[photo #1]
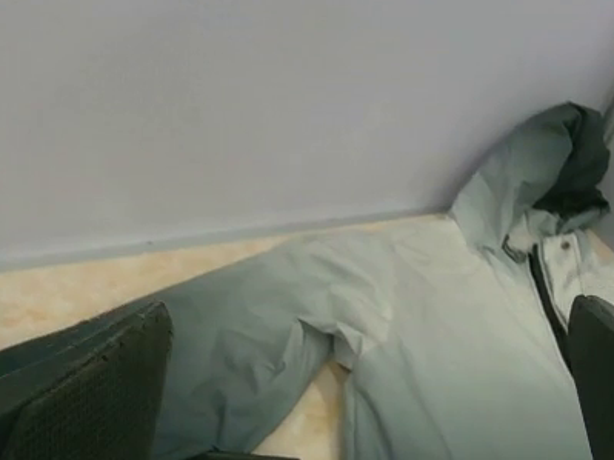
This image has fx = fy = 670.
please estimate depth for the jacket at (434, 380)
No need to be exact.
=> about 64 centimetres
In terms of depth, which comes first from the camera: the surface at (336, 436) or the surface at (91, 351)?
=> the surface at (91, 351)
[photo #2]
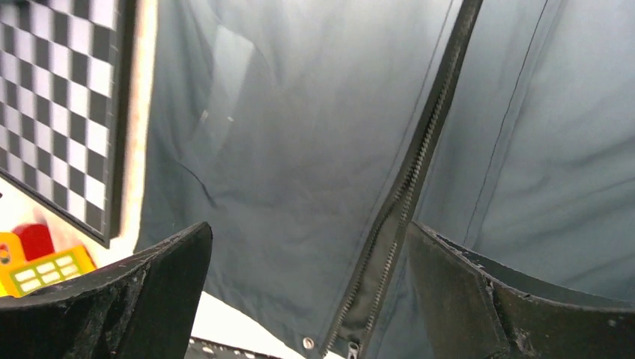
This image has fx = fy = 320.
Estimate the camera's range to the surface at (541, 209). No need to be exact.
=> about 21 centimetres
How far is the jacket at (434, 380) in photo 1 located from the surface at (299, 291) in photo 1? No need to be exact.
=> about 16 centimetres
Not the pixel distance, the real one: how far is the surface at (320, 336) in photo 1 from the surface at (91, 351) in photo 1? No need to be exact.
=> about 56 centimetres
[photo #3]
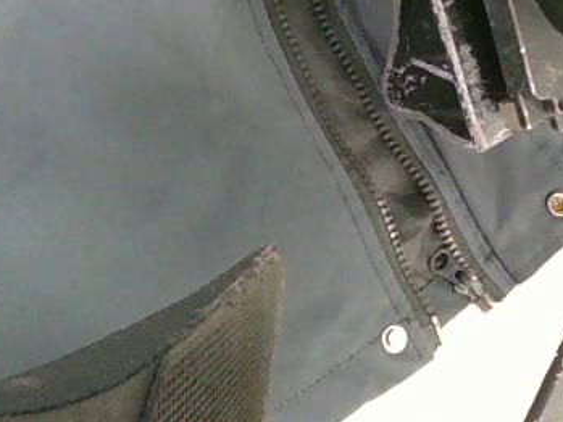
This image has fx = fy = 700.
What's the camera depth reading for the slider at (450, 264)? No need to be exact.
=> about 28 centimetres
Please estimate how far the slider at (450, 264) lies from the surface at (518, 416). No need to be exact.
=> about 8 centimetres
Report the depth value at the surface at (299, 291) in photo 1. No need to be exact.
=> about 68 centimetres
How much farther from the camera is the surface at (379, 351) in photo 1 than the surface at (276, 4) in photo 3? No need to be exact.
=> 38 centimetres
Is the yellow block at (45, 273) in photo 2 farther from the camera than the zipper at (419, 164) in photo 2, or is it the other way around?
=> the yellow block
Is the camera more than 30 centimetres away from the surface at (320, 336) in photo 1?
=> yes
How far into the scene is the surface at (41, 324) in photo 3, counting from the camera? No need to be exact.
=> about 24 centimetres
